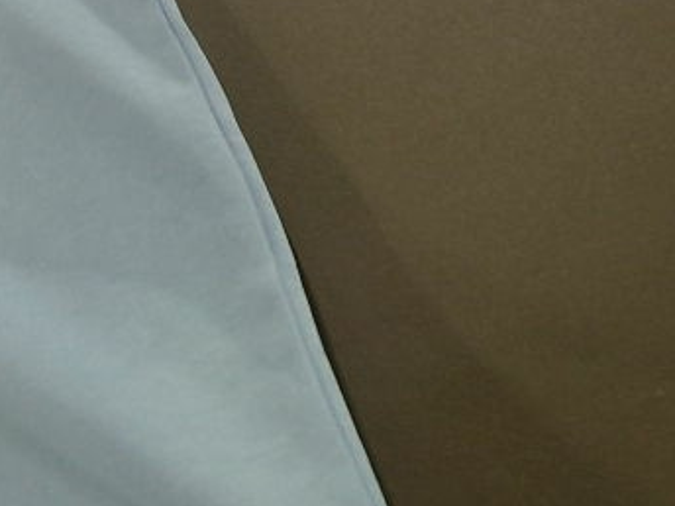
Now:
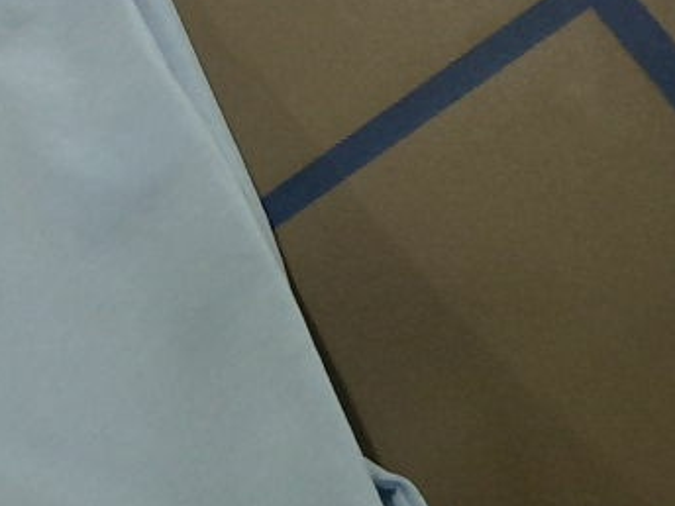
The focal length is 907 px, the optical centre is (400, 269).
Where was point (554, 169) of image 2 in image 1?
out of view
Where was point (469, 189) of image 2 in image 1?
out of view
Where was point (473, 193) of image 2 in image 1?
out of view
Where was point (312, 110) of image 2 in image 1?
out of view
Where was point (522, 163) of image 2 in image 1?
out of view
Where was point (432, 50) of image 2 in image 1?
out of view
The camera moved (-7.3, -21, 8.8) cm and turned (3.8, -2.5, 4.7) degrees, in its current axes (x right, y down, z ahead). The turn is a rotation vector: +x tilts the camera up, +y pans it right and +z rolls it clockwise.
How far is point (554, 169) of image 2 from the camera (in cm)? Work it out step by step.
Match in image 1: out of view, so can't triangulate
Depth ≈ 22.1 cm
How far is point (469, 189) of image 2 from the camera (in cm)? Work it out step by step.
Match in image 1: out of view, so can't triangulate
Depth ≈ 22.7 cm
